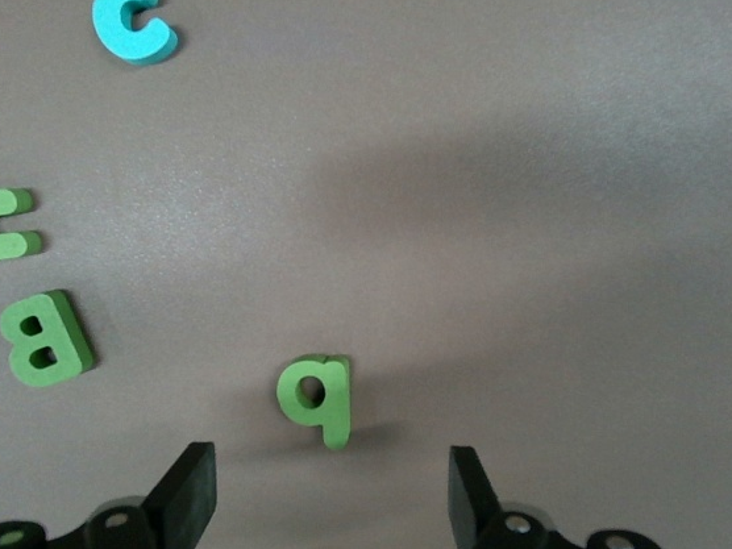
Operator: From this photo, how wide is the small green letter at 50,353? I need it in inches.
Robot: 0.9 in
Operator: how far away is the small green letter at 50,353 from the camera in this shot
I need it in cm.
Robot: 18.4 cm
